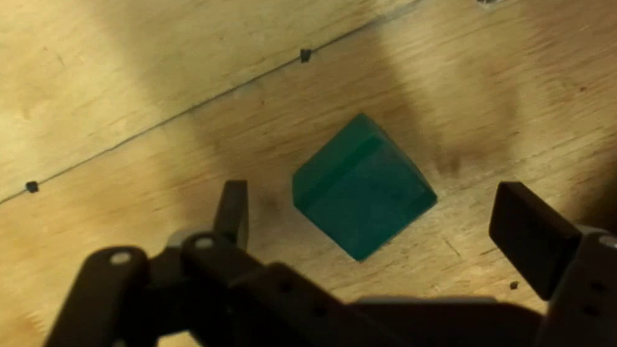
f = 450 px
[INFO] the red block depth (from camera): Not in view.
[INFO] distance from camera to the spot at pixel (364, 129): 164 mm.
[INFO] pixel of the green block: (363, 193)
[INFO] the spot at pixel (415, 281) range from camera: 211 mm.
